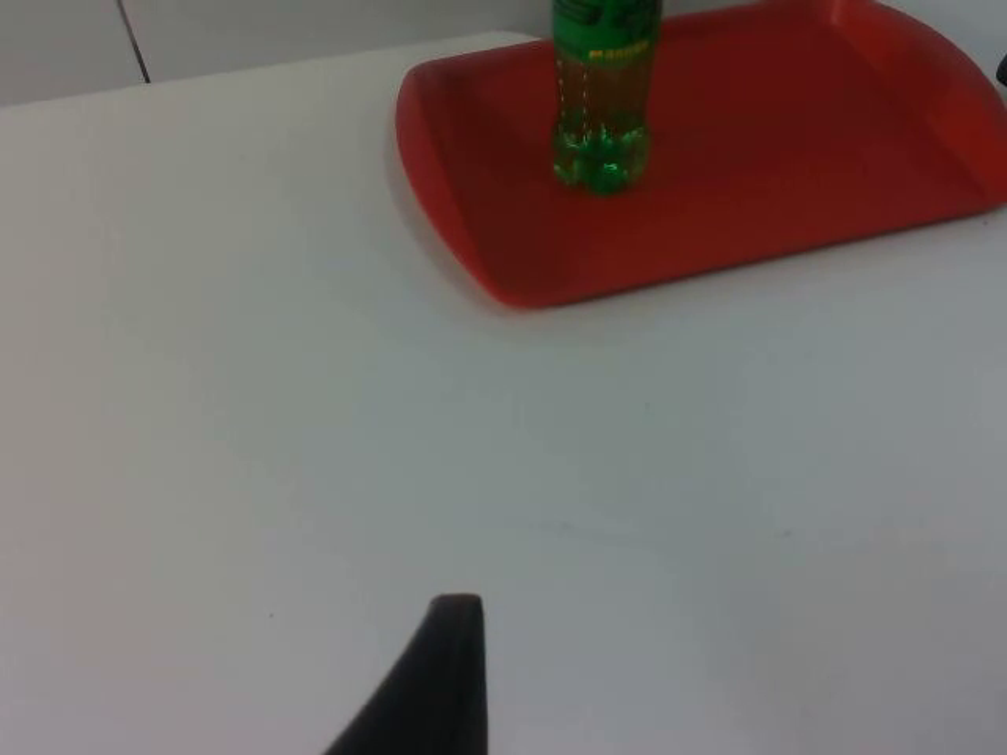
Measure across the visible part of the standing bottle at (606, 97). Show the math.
True span ≈ 5.3 cm
Opposite edges: (557, 97), (647, 97)
Span in pixels = 647 - 557 = 90 px
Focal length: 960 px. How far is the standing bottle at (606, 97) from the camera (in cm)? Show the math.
Distance = focal length × true span / span in pixels = 960 × 5.3 / 90 = 56.5 cm
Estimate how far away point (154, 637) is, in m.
0.430
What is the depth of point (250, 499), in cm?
47.6
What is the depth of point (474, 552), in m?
0.454
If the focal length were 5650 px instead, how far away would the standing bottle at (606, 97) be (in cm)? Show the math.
Distance = focal length × true span / span in pixels = 5650 × 5.3 / 90 = 332.7 cm
